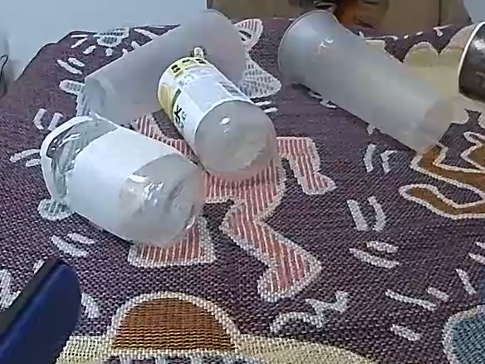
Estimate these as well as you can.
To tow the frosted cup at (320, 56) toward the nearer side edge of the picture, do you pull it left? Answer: No.
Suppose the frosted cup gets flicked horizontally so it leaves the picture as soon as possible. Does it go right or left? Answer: Right.
